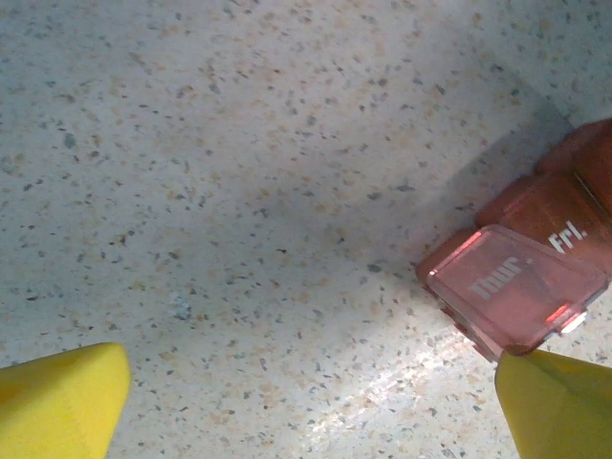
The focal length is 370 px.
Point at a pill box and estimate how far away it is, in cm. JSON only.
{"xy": [520, 287], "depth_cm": 10.4}
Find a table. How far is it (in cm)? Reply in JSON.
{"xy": [239, 190], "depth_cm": 13.4}
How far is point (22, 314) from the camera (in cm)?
13.5
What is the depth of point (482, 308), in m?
0.11
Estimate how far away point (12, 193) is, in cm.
13.1
